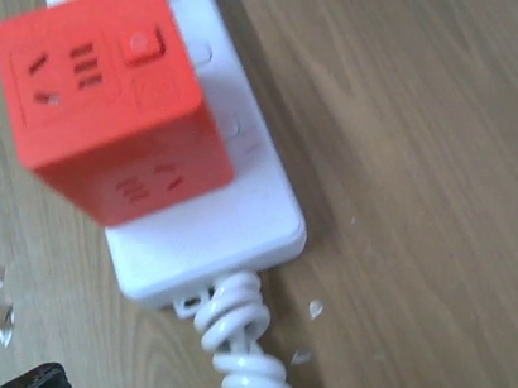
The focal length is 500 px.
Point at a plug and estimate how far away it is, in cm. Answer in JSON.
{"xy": [111, 120], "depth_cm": 15.1}
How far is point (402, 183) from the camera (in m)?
0.242
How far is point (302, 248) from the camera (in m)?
0.217
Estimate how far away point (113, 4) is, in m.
0.165
